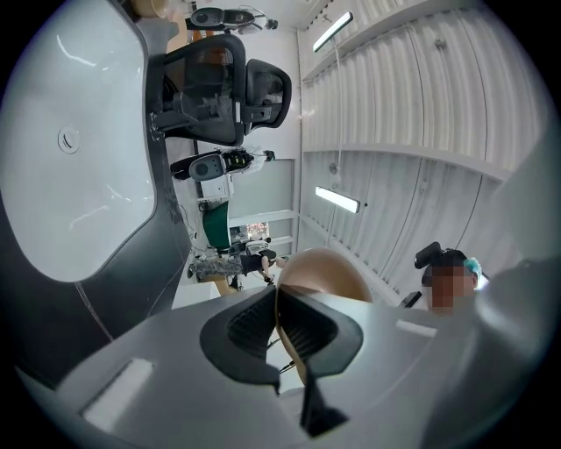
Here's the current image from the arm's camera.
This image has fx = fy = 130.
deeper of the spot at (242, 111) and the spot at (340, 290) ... The spot at (242, 111).
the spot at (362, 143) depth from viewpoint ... 65.9 inches.
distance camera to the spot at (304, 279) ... 5.5 inches.
